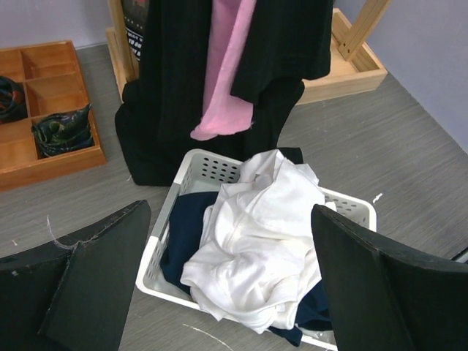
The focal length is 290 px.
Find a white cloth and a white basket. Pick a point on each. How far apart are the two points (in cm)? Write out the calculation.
White cloth: pixel (252, 270), depth ≈ 31.5 cm
White basket: pixel (203, 170), depth ≈ 46.3 cm
Offset across the image ≈ 13.3 cm
Depth offset = 46.3 − 31.5 = 14.8 cm
Distance = √(offset across the image² + depth offset²) = √(13.3² + 14.8²) = 19.9 cm
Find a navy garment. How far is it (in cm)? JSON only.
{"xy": [186, 219], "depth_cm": 39.5}
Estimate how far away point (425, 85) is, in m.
0.700
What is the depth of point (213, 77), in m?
0.234
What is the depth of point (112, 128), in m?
0.520
